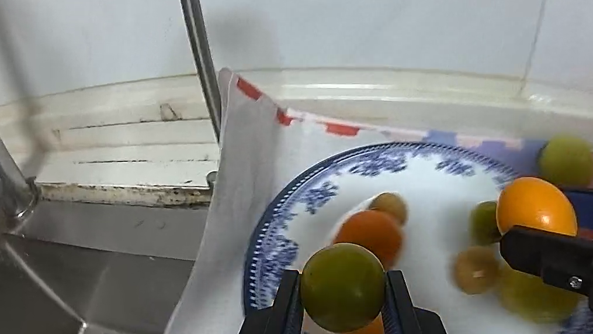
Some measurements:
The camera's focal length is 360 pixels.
the blue-and-white plate at (441, 181) observed depth:
254 mm.
the green fruit at (344, 279) observed depth:
107 mm.
the green fruit at (344, 279) est. width:
27 mm.
